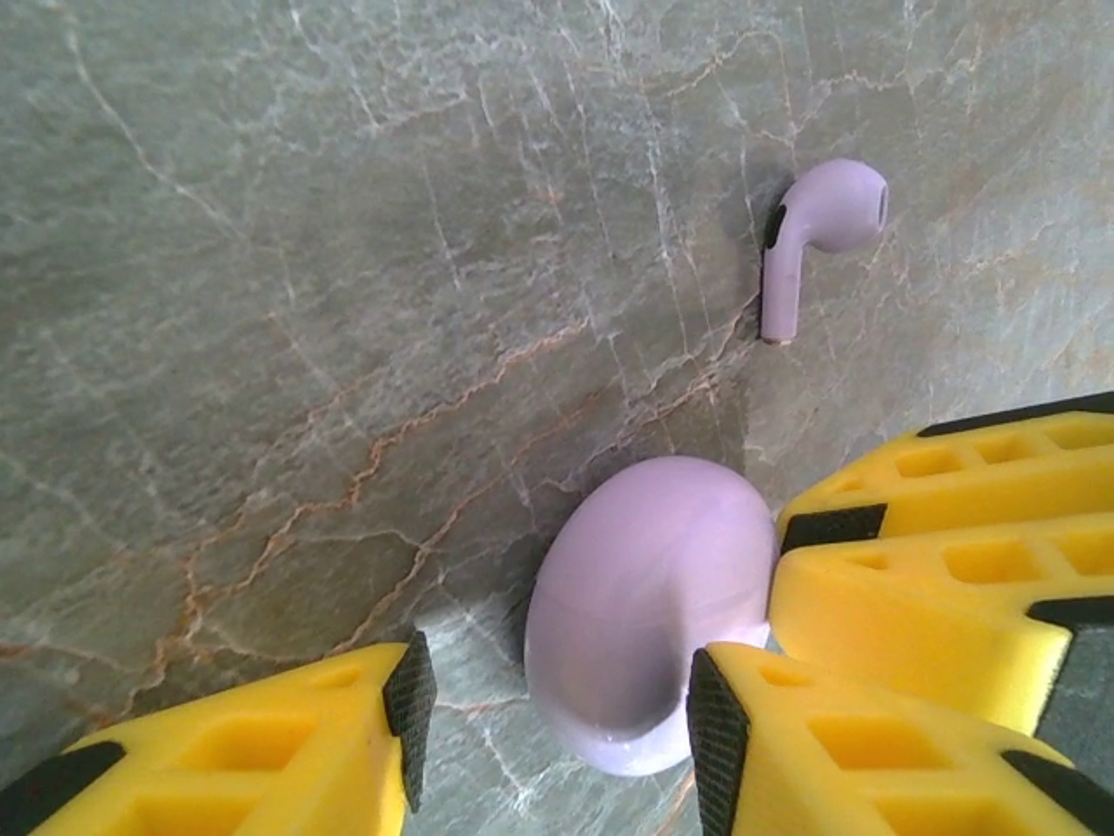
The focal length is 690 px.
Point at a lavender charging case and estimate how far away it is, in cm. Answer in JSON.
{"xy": [648, 601], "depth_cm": 9.1}
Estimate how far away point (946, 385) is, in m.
0.189
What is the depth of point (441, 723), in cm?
10.0
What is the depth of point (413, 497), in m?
0.088
